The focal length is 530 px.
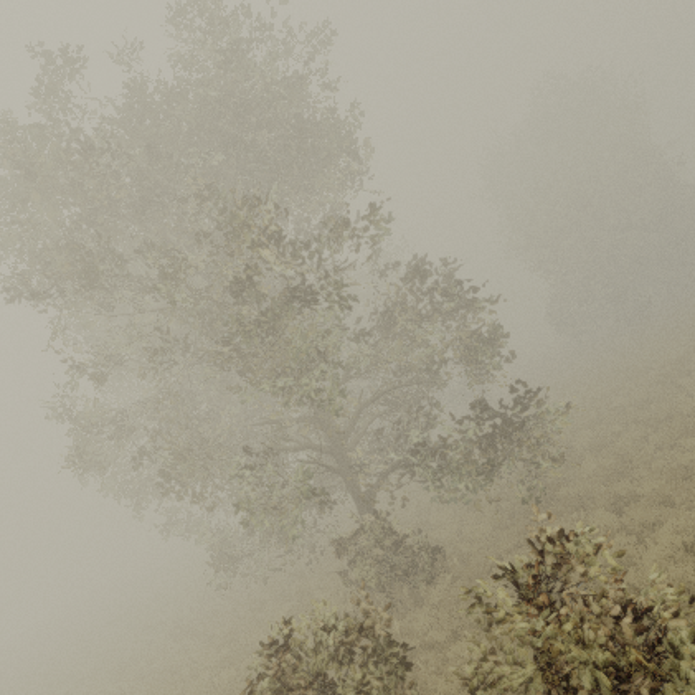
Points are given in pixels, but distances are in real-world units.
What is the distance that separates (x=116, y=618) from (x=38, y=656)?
8358 millimetres

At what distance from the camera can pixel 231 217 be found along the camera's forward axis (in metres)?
11.0

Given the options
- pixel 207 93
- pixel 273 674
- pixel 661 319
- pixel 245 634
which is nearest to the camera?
pixel 273 674

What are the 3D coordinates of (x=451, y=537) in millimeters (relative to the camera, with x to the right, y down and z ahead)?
(3010, 5757, 16268)

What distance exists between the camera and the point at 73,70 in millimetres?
12961

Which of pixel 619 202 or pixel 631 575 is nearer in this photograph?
pixel 631 575

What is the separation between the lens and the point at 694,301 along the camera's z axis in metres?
34.7

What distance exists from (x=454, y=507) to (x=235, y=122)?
14.4 meters

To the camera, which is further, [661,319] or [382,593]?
[661,319]

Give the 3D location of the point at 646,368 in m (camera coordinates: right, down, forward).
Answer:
(12.55, 0.99, 24.53)

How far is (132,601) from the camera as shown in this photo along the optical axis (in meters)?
34.4

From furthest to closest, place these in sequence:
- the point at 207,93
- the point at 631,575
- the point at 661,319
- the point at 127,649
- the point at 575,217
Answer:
the point at 575,217 > the point at 661,319 > the point at 127,649 > the point at 207,93 > the point at 631,575

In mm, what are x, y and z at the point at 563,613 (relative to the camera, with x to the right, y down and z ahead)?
(2051, 2593, 5355)

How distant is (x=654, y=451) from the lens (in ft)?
52.6

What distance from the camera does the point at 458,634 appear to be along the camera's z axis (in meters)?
11.4

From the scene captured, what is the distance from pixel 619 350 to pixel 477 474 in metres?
22.8

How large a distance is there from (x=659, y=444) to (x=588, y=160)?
2923 centimetres

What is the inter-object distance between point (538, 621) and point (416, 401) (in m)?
14.7

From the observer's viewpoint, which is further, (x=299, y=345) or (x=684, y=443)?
(x=684, y=443)
